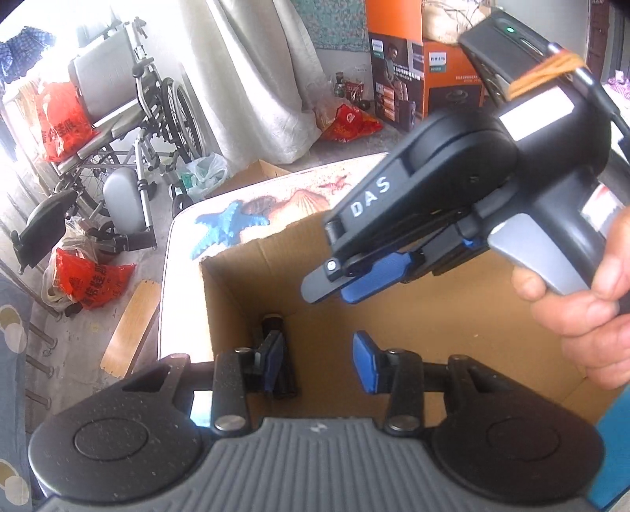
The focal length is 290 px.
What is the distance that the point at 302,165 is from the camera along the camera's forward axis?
51.36 inches

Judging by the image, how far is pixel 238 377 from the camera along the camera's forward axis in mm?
80

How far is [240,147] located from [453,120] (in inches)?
47.33

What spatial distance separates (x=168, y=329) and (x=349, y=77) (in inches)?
73.24

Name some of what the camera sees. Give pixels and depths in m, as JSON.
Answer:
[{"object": "seashell-printed desk", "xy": [177, 252], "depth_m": 0.385}, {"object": "open cardboard box", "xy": [244, 287], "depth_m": 0.253}]

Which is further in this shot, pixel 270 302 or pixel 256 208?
pixel 256 208

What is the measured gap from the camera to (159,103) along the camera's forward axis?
1030 mm

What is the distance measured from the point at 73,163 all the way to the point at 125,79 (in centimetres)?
53.7

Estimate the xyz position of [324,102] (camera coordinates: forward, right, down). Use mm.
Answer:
(1281, 39, -807)

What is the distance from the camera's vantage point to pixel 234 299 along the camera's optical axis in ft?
0.836

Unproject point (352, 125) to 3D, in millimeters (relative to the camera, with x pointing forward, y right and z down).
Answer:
(1296, 171, -682)

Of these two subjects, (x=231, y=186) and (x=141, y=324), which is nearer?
(x=141, y=324)

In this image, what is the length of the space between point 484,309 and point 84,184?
160.7cm

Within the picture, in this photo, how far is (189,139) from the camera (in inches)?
46.01

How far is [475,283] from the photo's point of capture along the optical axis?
0.288m

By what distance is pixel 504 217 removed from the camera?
0.107m

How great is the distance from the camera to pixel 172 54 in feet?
3.371

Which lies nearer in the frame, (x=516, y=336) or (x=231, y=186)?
(x=516, y=336)
